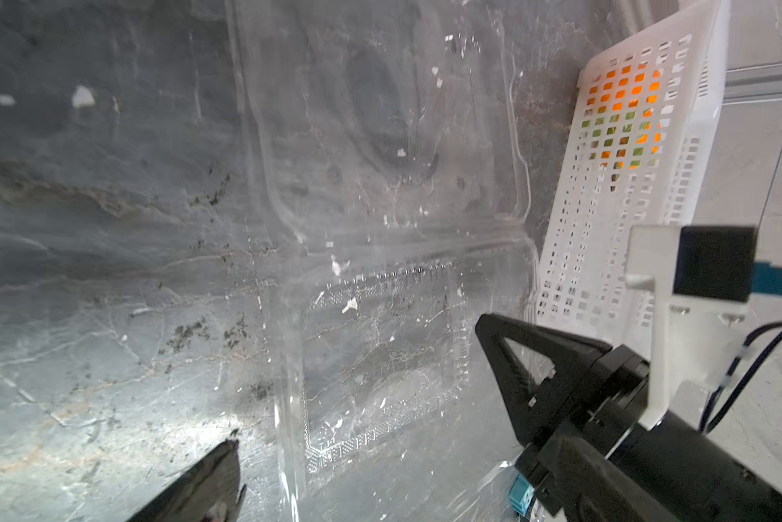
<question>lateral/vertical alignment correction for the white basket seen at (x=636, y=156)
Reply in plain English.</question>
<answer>The move is 21.1 centimeters right and 4.8 centimeters up.</answer>
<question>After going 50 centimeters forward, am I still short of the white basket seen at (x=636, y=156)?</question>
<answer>no</answer>
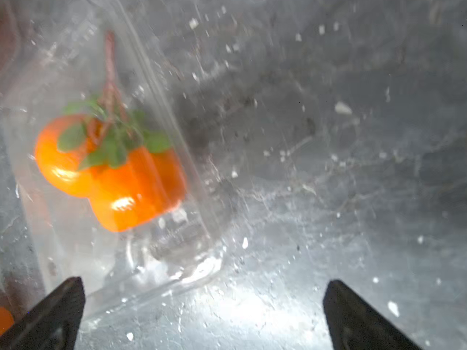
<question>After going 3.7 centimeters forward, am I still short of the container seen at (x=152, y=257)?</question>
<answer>yes</answer>
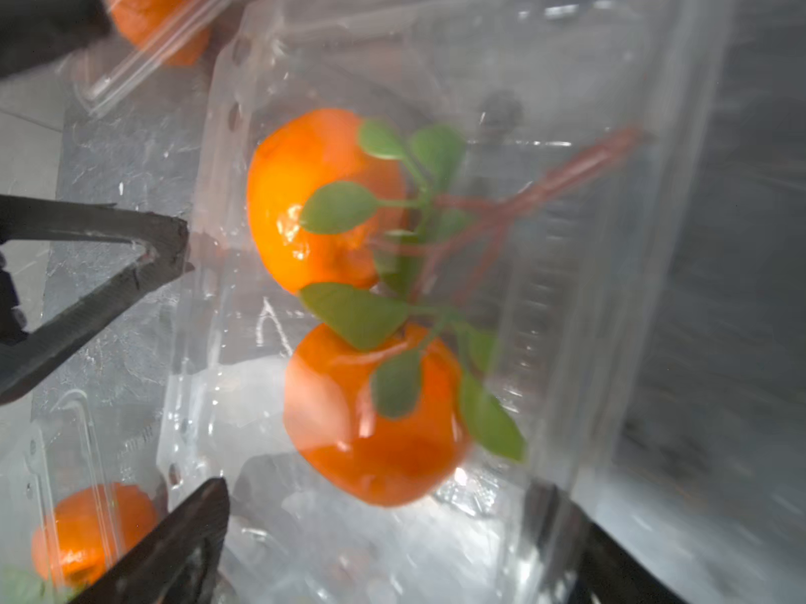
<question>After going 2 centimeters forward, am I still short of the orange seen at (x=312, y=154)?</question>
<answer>yes</answer>
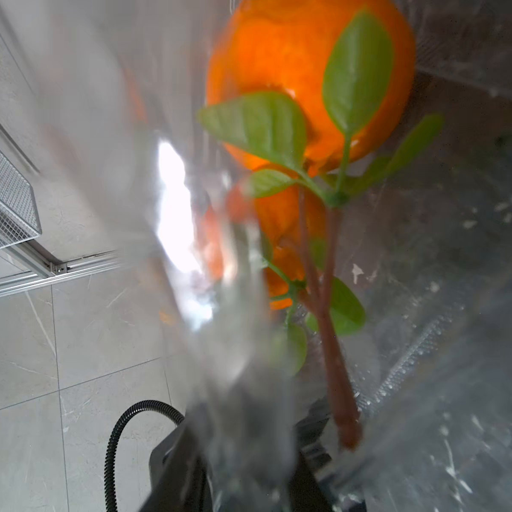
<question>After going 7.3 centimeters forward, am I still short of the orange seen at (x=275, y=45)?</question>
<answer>no</answer>
